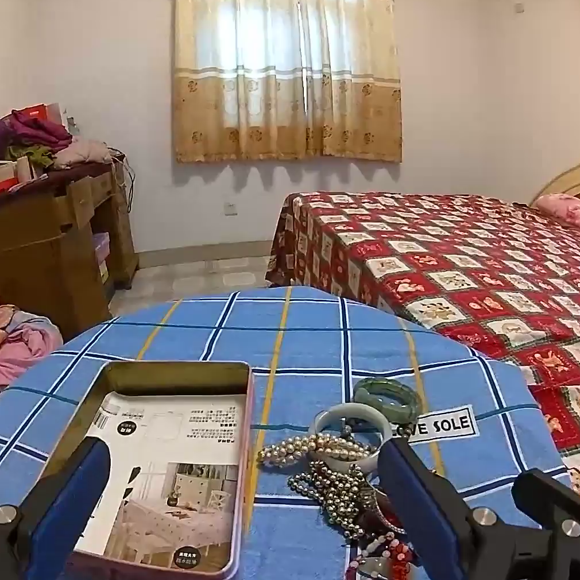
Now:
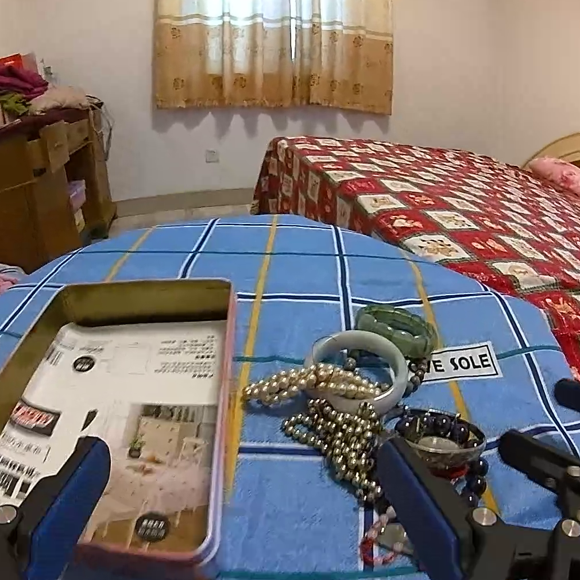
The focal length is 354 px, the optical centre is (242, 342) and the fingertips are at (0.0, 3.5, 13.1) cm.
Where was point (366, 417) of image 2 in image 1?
[354, 475]
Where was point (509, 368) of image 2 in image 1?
[486, 428]
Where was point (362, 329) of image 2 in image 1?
[357, 401]
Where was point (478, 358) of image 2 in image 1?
[459, 420]
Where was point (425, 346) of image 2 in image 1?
[410, 414]
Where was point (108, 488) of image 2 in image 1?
[151, 528]
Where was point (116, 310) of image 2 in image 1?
[153, 383]
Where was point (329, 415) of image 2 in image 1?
[326, 473]
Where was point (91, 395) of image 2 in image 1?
[134, 455]
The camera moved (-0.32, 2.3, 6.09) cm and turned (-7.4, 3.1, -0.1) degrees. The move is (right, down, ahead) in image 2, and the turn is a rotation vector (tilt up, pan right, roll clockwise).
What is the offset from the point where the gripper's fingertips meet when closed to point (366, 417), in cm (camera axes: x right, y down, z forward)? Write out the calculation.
Match in image 1: (354, 475)
Lens distortion: too large to triangulate
Depth by eye ≈ 19.6 cm
Right of the camera ≈ 7.2 cm
Down from the camera ≈ 4.4 cm
From the fingertips = (right, down, depth) - fingertips = (7.2, 4.4, 19.6) - (0.0, 3.5, 13.1) = (7.2, 0.9, 6.5) cm
Is that point where the fingertips would close? no
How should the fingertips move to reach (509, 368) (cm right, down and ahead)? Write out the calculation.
Match in image 1: (486, 428)
Lens distortion: too large to triangulate
Depth by eye ≈ 22.4 cm
Right of the camera ≈ 21.4 cm
Down from the camera ≈ 2.1 cm
From the fingertips = (right, down, depth) - fingertips = (21.4, 2.1, 22.4) - (0.0, 3.5, 13.1) = (21.4, -1.4, 9.3) cm
Is that point where the fingertips would close? no
